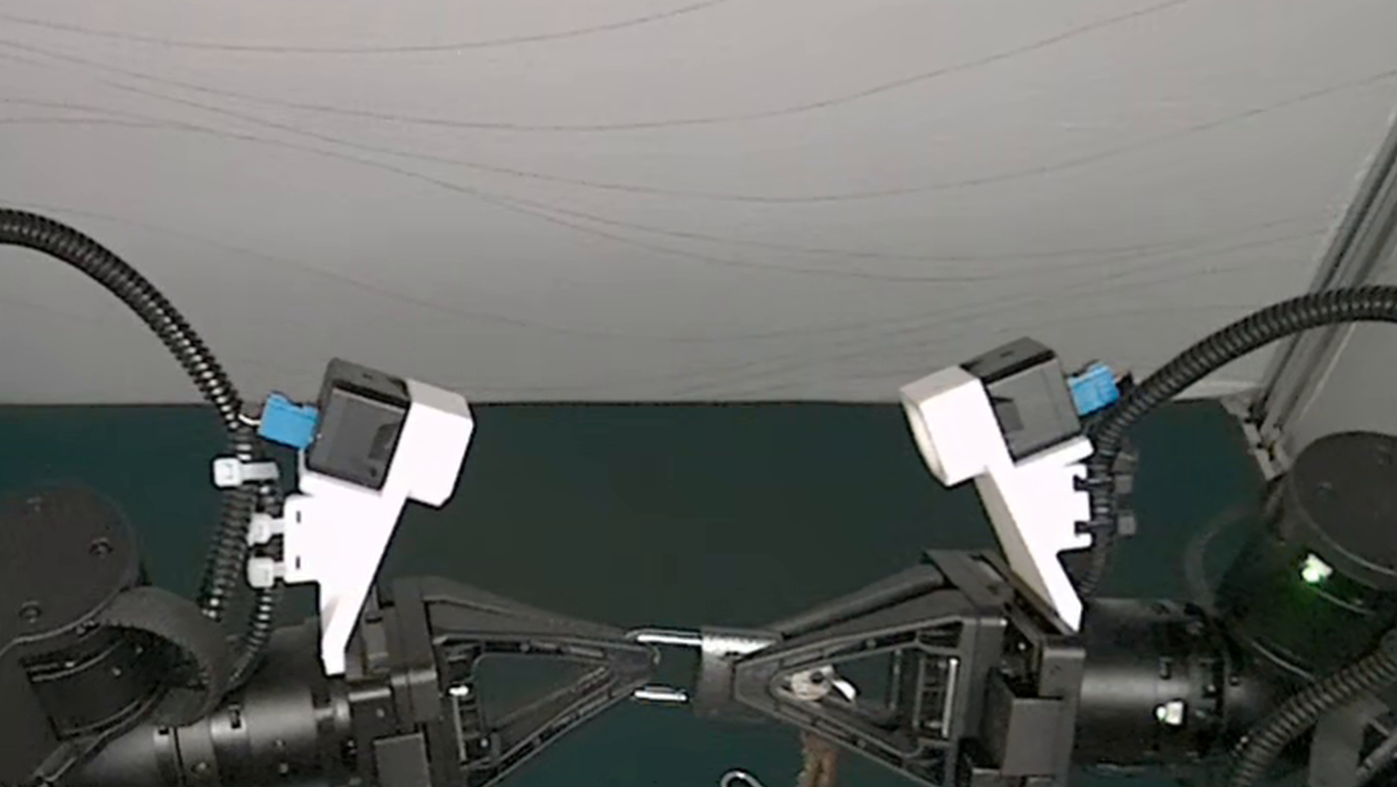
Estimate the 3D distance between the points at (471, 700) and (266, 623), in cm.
7.1
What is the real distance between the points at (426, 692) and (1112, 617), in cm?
23.2
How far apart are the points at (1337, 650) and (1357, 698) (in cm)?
2.5
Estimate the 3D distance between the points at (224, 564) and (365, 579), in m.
0.044
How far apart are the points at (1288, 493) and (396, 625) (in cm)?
27.2
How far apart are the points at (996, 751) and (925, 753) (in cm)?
2.3
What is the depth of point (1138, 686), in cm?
48.5
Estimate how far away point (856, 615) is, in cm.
51.6
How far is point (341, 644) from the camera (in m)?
0.466
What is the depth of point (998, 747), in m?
0.484
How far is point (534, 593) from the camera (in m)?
0.512
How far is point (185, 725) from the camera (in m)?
0.473
